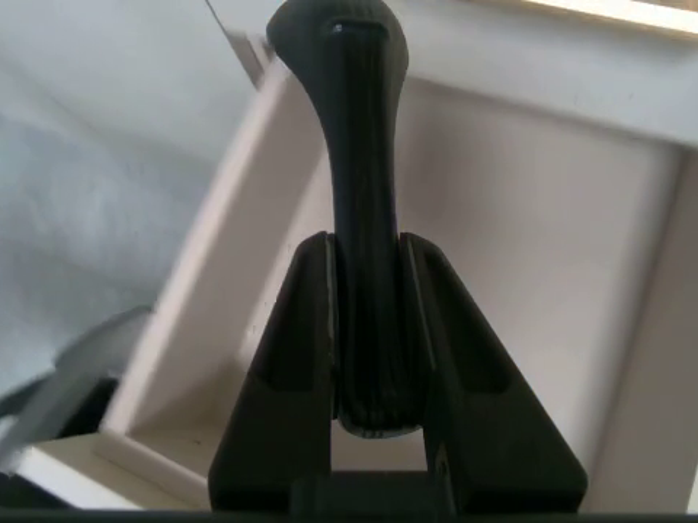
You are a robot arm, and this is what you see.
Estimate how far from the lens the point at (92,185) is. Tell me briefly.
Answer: Estimated at 39.7 inches.
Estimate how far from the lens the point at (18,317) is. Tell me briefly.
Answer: Estimated at 39.2 inches.
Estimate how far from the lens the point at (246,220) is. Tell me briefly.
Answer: Estimated at 15.0 inches.
